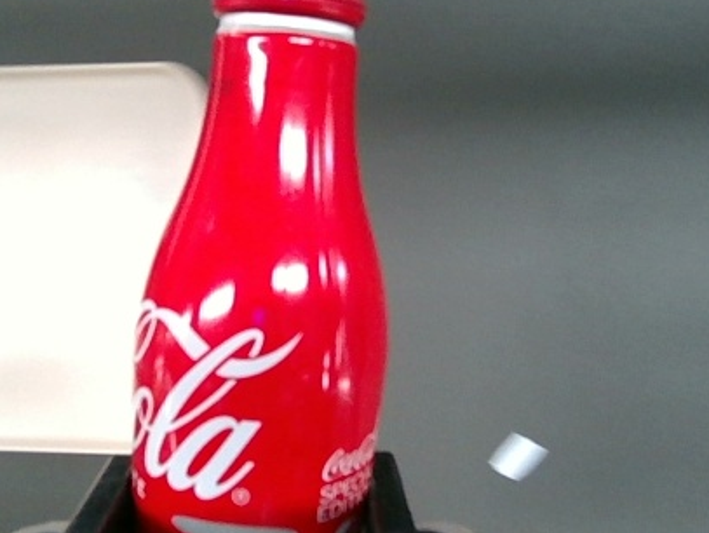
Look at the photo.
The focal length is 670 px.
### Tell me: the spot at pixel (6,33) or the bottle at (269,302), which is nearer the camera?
The bottle at (269,302)

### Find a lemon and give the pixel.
Lemon not visible

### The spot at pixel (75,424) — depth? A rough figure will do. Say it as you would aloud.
Forty-three centimetres

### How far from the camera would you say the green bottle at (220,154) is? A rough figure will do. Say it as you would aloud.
Not in the image

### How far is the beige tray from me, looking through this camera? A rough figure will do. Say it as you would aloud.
Forty-three centimetres

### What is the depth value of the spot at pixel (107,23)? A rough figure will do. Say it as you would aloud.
Forty-two centimetres

